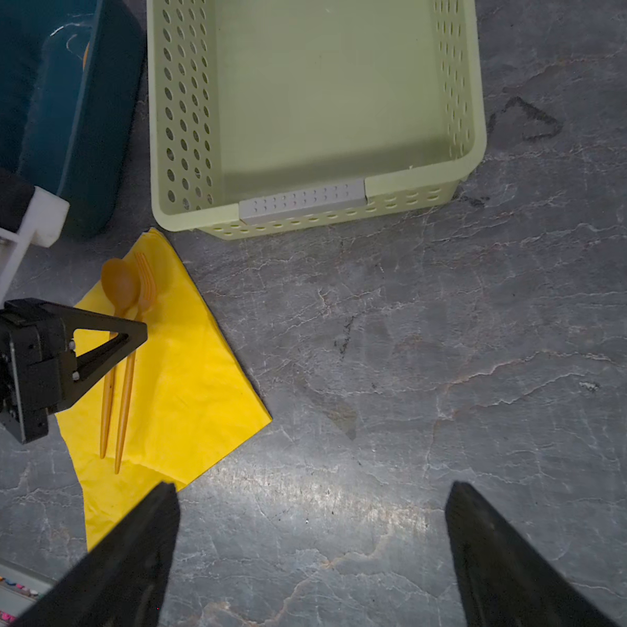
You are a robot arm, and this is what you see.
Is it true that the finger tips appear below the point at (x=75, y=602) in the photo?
no
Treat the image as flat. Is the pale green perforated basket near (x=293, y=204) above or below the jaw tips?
above
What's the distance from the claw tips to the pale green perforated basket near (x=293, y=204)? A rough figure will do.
6 inches
